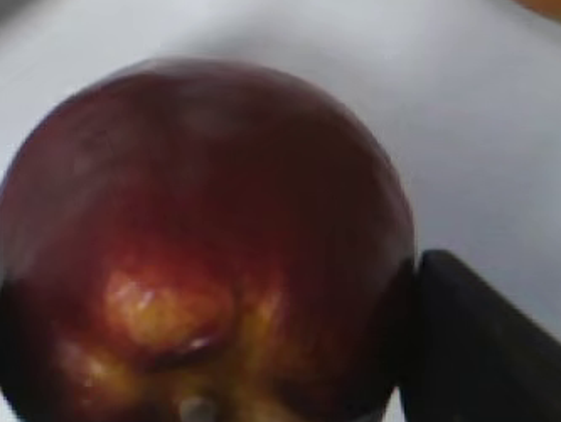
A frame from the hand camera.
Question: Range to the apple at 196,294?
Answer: Approx. 0.098 metres.

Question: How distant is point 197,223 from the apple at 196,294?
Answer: Approx. 0.009 metres.

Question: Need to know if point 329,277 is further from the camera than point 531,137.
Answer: No.

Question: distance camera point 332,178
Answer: Approx. 0.112 metres.

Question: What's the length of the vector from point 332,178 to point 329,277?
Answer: Approx. 0.015 metres.

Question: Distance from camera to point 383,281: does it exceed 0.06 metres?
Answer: Yes.

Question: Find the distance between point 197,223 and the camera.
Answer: Approx. 0.101 metres.

